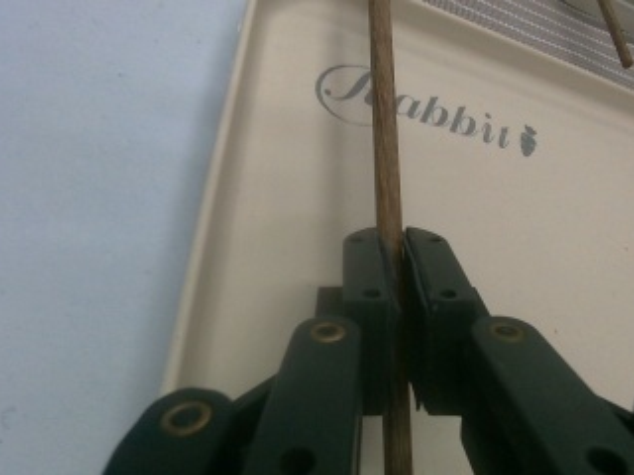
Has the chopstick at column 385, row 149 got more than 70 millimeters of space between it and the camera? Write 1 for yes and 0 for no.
1
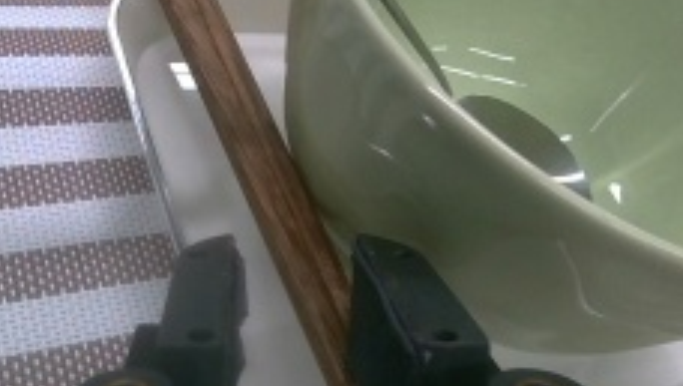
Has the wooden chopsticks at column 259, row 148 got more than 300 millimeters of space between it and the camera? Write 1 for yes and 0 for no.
0
